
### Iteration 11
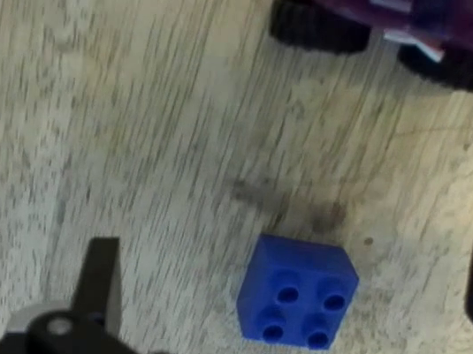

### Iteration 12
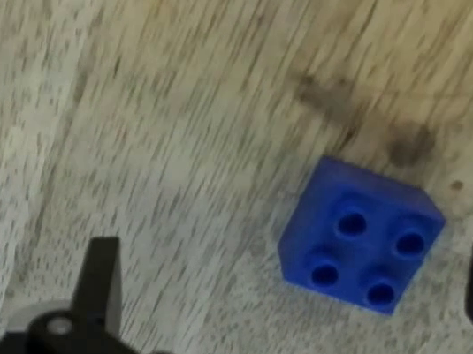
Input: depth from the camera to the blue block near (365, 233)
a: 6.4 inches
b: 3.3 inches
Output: a
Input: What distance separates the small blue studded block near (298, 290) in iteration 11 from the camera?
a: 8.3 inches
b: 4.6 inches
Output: a
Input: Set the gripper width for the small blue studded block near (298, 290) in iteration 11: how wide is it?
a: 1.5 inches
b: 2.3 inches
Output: a
